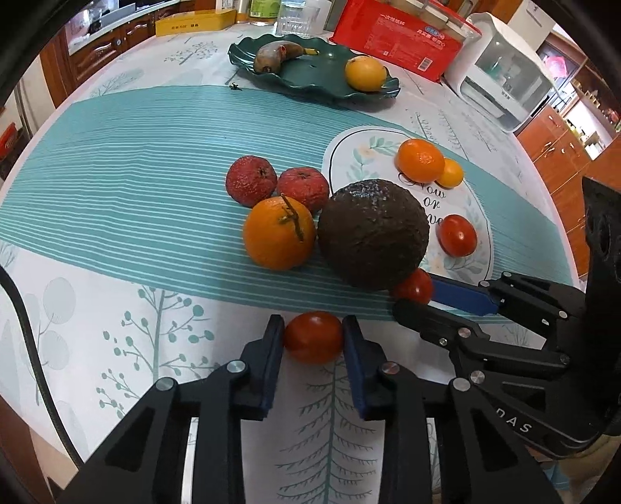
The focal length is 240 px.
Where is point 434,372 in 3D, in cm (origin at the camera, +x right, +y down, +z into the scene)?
(8.9, 7.8, 14.1)

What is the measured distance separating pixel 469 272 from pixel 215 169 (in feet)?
0.759

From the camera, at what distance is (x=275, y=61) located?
0.622 feet

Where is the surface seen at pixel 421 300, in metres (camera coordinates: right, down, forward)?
(0.069, 0.023, 0.134)

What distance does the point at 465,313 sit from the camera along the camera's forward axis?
16.3cm

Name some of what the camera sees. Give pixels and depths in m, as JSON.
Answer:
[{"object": "bench cloth", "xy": [116, 163], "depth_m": 0.141}]

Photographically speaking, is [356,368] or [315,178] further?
[315,178]

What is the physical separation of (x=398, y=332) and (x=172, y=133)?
9.54 inches

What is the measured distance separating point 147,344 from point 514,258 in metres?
0.368

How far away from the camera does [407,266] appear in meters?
0.114

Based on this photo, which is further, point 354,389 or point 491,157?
point 491,157

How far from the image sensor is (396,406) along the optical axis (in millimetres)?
60

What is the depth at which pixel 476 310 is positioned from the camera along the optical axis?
126 millimetres

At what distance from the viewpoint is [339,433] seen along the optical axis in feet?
0.372

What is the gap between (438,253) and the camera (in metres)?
0.180

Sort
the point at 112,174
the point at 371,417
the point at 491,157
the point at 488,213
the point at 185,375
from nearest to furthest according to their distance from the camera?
the point at 371,417 < the point at 185,375 < the point at 112,174 < the point at 488,213 < the point at 491,157

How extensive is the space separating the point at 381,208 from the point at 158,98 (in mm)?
268

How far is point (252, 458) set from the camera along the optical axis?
0.318ft
